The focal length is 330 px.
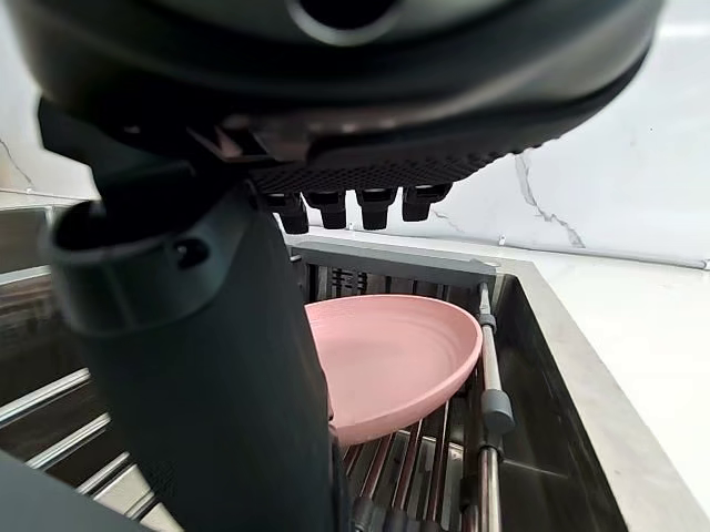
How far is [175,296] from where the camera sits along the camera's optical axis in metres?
0.050

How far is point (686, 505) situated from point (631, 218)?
1.310 ft

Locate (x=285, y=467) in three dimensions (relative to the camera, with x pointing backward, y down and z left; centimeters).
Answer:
(-6.8, 4.0, 1.5)

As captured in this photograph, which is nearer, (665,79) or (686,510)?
(686,510)

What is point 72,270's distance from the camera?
4.6 centimetres

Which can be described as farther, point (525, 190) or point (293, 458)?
point (525, 190)

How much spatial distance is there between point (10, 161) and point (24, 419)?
862 millimetres

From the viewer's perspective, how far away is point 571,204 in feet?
1.325

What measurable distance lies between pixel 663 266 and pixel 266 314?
19.42 inches

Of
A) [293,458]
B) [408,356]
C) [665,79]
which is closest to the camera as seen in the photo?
[293,458]

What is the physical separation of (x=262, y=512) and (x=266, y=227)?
5.7 cm

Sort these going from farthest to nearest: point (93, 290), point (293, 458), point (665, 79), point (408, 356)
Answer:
point (665, 79) > point (408, 356) > point (293, 458) > point (93, 290)

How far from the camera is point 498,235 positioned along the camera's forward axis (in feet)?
1.442

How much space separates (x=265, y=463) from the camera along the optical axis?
0.065m

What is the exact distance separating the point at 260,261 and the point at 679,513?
0.404 feet

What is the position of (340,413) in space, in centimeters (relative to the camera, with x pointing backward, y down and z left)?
(-19.2, 8.1, 1.2)

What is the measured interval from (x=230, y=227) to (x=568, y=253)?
46.1 centimetres

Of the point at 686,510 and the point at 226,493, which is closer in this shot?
the point at 226,493

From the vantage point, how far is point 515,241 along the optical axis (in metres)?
0.435

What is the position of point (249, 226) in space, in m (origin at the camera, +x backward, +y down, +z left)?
(-0.061, -0.008, 0.021)

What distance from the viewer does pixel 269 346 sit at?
2.47 inches

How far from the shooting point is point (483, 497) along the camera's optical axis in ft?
0.335

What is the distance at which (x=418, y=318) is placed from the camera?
11.48 inches
